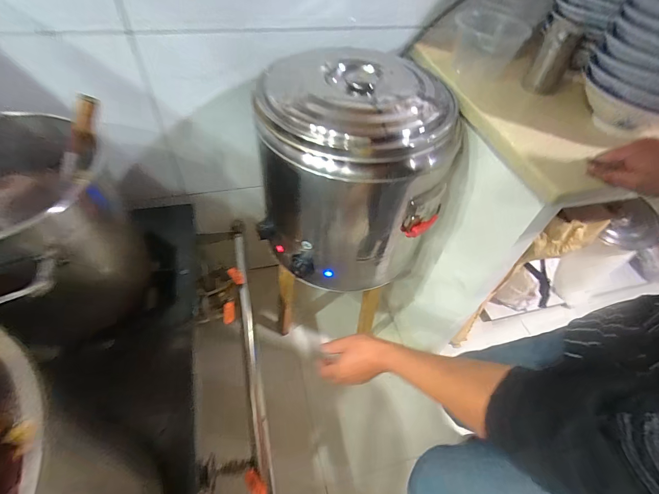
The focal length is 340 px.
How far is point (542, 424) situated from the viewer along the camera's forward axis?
0.322 metres

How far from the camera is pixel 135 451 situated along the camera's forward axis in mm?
518

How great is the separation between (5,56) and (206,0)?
1.195ft

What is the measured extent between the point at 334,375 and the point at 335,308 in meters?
0.568

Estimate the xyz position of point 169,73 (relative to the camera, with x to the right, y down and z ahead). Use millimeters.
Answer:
(-327, -356, 698)

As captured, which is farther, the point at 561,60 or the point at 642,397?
the point at 561,60

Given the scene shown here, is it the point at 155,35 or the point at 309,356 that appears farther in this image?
the point at 309,356

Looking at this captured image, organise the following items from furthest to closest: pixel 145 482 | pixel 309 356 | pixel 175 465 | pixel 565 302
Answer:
pixel 565 302 > pixel 309 356 > pixel 175 465 > pixel 145 482

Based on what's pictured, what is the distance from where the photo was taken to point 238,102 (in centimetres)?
73.1

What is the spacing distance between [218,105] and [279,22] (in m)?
0.205

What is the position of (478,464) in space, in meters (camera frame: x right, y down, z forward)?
(0.207, 0.303, 0.475)

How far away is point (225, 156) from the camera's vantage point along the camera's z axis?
33.26 inches

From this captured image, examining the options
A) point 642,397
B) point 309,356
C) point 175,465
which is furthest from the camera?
point 309,356

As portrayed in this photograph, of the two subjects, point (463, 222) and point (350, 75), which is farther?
point (463, 222)

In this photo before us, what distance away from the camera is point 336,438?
93.8 centimetres

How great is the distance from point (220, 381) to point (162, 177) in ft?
1.926

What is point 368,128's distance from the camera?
0.504 meters

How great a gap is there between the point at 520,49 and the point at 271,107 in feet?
1.685

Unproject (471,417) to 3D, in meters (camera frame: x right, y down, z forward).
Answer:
(0.155, 0.186, 0.372)

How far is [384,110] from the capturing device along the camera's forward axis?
52.9 cm

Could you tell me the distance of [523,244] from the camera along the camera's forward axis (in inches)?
22.88

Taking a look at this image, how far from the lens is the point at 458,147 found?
1.896ft

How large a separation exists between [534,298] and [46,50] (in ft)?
4.627
